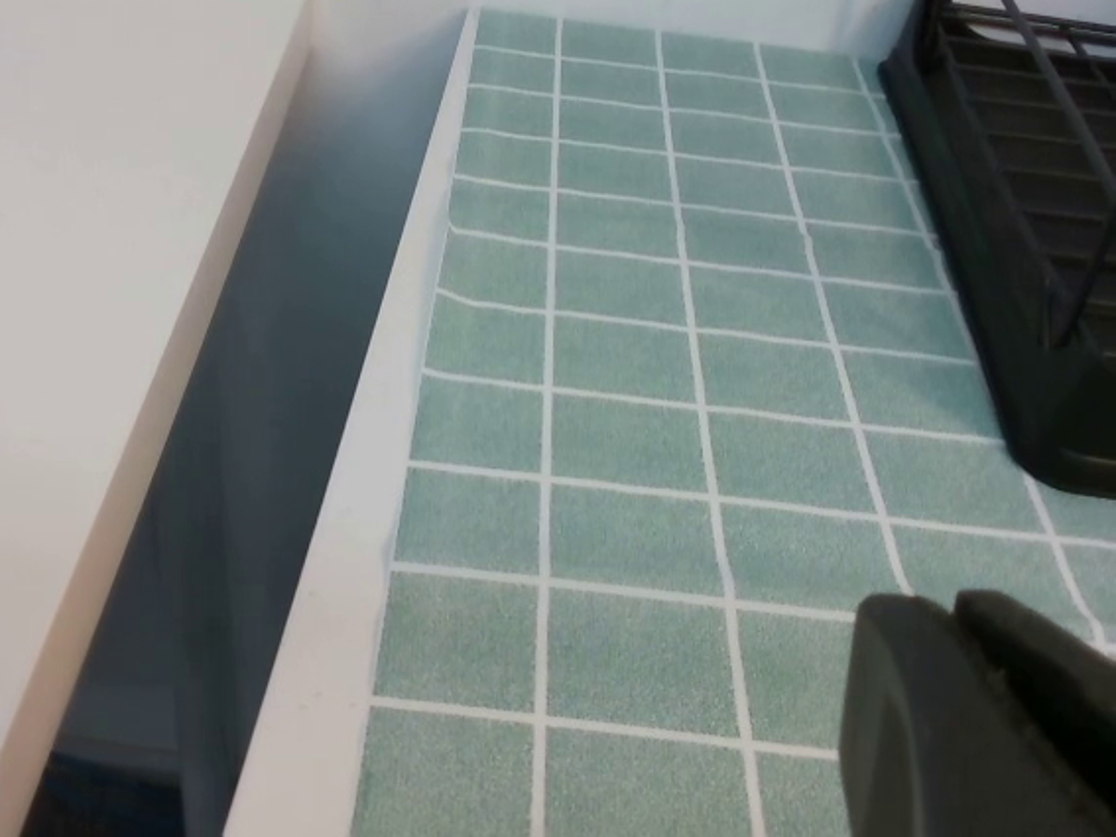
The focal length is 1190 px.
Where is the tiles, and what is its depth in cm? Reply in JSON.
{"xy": [644, 386], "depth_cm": 41.1}
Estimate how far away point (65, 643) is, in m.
0.310
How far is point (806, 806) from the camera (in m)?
0.292
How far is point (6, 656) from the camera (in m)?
0.295
